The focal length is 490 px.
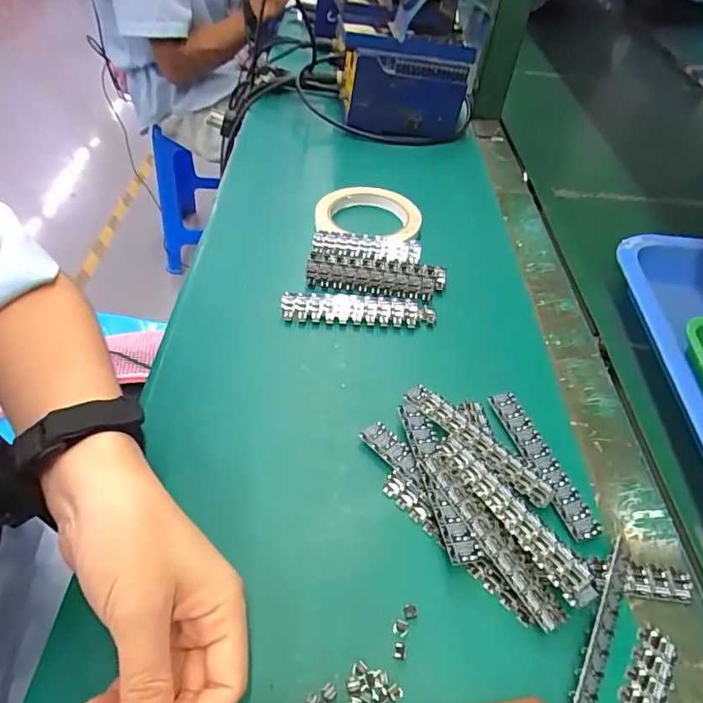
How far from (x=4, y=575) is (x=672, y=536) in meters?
0.405

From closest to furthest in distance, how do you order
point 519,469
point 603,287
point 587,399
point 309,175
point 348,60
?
point 519,469, point 587,399, point 603,287, point 309,175, point 348,60

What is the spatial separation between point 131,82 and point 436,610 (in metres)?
1.345

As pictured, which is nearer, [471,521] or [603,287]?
[471,521]

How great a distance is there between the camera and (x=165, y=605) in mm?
196

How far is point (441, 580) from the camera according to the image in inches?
10.56

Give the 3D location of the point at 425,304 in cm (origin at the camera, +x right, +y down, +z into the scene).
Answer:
(6.2, -3.8, 41.7)

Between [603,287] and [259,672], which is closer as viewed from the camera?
[259,672]

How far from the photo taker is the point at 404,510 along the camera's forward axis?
0.294 meters

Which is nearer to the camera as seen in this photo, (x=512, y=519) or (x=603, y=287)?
(x=512, y=519)

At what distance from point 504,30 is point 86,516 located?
2.344 ft

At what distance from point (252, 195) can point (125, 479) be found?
39.1 centimetres

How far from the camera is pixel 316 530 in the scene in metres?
0.286

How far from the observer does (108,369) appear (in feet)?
1.009

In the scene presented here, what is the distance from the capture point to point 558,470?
31.3 cm

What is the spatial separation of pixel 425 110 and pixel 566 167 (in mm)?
526

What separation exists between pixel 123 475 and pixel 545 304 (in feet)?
1.205

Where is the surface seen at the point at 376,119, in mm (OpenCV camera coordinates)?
(31, -291, 635)

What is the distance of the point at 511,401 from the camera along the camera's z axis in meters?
0.348

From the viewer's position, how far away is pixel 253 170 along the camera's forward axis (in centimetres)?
55.2

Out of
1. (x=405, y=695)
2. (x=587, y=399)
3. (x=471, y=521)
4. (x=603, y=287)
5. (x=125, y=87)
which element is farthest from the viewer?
(x=125, y=87)

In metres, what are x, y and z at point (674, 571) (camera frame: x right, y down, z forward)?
(0.185, 0.126, 0.276)

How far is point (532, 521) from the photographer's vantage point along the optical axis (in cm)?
27.6
